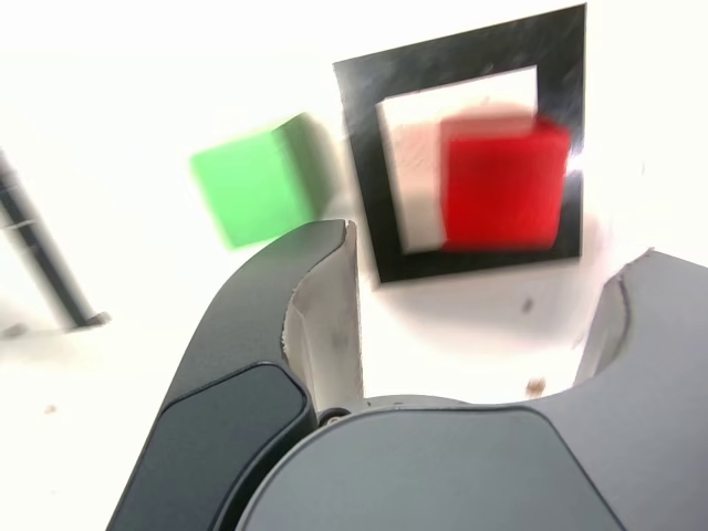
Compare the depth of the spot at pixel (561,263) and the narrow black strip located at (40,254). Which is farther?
The narrow black strip located at (40,254).
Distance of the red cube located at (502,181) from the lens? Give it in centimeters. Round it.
15 centimeters.
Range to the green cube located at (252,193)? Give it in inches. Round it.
6 inches.
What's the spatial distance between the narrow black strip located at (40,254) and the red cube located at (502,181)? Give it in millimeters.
243 millimeters.
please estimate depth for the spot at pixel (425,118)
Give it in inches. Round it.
7 inches.
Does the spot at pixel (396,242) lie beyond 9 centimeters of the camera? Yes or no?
Yes.
